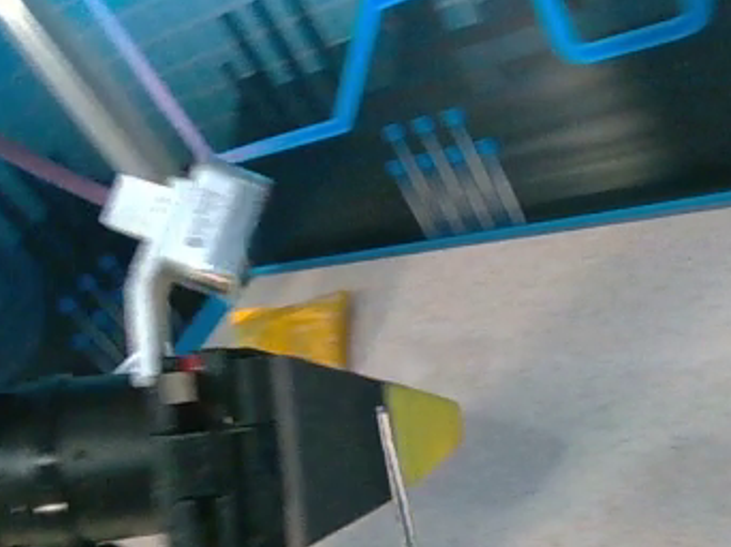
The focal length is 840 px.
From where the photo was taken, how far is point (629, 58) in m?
0.71

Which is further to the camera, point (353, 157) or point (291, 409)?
point (353, 157)

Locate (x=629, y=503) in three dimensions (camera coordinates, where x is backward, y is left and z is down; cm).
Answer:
(-52.4, -17.2, 14.9)

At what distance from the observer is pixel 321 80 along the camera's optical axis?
0.87 meters

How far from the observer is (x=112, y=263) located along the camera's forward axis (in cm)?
102.1

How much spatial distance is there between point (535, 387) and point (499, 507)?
0.377 ft

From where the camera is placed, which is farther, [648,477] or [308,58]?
[308,58]

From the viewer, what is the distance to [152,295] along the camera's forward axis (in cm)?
27.2

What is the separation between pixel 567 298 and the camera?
0.72m

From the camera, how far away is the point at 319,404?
0.827ft

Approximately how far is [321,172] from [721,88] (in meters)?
0.44

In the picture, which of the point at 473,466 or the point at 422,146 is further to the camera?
the point at 422,146

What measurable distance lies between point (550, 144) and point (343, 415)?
59.9 centimetres

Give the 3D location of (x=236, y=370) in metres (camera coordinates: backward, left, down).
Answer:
(-0.258, 0.039, 0.030)

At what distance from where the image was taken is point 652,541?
0.49m

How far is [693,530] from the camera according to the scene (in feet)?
1.59

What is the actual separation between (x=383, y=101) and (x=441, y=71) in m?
0.08
